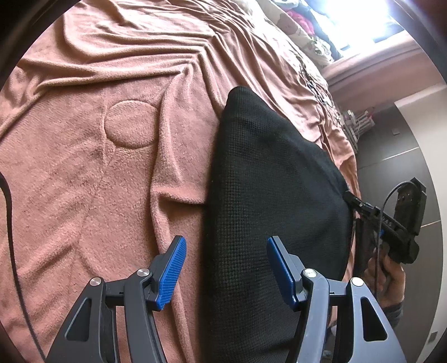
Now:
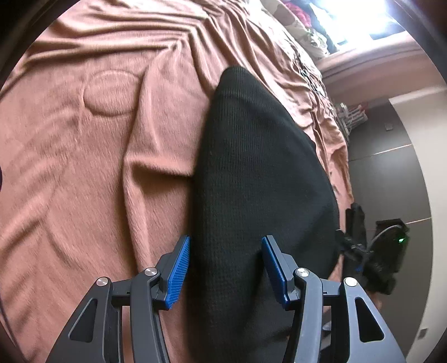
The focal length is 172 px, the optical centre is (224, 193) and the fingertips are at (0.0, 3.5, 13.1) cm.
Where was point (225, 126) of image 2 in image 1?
[232, 146]
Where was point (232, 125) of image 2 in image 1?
[238, 145]
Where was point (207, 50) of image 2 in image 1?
[217, 72]
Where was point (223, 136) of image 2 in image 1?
[230, 156]
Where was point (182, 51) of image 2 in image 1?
[194, 76]
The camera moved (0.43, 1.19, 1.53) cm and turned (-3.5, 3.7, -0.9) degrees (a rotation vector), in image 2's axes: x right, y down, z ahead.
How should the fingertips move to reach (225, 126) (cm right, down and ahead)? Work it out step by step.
Match in image 1: (232, 146)
Lens distortion: too large to triangulate
Depth by eye ≈ 14.0 cm
Right of the camera ≈ 0.1 cm
Down from the camera ≈ -5.8 cm
Offset = (right, down, depth) − fingertips = (0.1, -5.8, 14.0) − (0.0, 3.5, 13.1) = (0.1, -9.3, 0.9) cm
If I closed now, would that point be between the fingertips? no
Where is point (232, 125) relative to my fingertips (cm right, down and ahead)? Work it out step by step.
Match in image 1: (238, 145)
Lens distortion: too large to triangulate
Depth by eye ≈ 14.2 cm
Right of the camera ≈ 0.7 cm
Down from the camera ≈ -5.9 cm
Offset = (right, down, depth) − fingertips = (0.7, -5.9, 14.2) − (0.0, 3.5, 13.1) = (0.7, -9.4, 1.1) cm
If I closed now, would that point be between the fingertips? no
